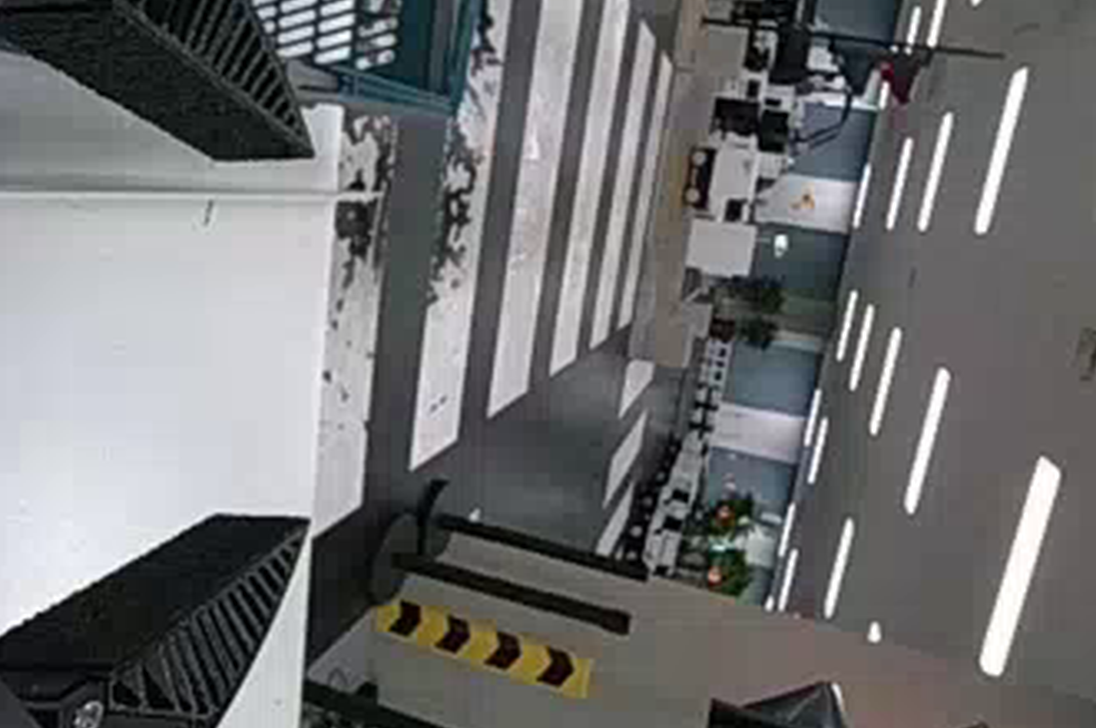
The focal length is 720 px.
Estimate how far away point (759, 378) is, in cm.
1383.8
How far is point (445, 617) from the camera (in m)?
2.536
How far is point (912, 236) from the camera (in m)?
8.343
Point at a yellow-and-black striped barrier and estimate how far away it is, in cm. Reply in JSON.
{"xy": [508, 653], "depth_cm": 244.3}
